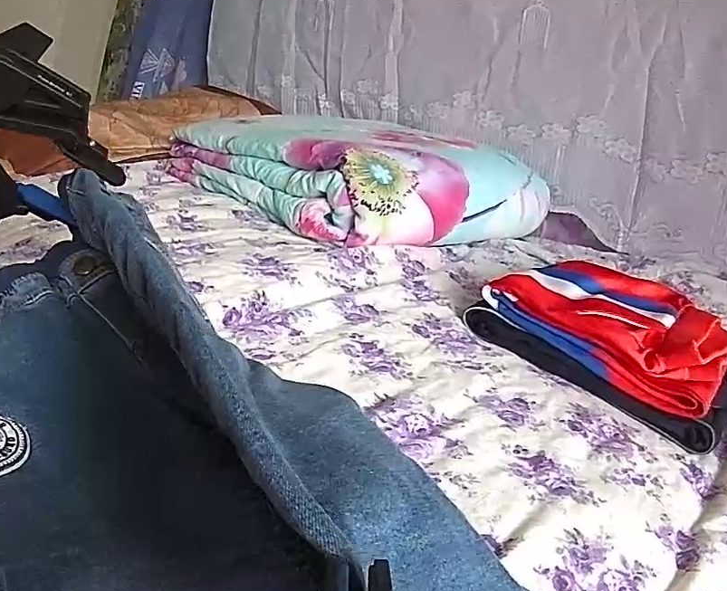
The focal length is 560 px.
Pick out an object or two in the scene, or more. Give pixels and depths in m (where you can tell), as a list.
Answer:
- pale lace cloth (626,29)
- blue jeans (100,509): 0.203 m
- big bed (671,509): 0.315 m
- folded flower blanket (363,178): 0.599 m

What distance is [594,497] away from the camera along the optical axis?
0.996ft

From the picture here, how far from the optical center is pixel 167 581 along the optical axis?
0.177 m

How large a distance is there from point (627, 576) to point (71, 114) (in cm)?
42.7

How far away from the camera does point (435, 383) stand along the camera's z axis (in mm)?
402

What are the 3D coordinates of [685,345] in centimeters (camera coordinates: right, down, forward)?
(28.6, 2.9, 43.9)

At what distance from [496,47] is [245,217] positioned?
0.538 m

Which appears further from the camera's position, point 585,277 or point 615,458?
point 585,277

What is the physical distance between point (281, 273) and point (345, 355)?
124mm

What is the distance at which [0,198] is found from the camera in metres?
0.341

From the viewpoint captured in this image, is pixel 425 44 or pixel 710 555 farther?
pixel 425 44

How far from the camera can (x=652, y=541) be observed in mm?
277

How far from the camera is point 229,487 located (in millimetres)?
231

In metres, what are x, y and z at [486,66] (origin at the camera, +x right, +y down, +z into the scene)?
(0.206, -0.406, 0.897)

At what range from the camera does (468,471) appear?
306 mm

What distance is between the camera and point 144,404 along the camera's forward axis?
0.275 meters

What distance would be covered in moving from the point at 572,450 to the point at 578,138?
0.628 m

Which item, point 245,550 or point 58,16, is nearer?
point 245,550
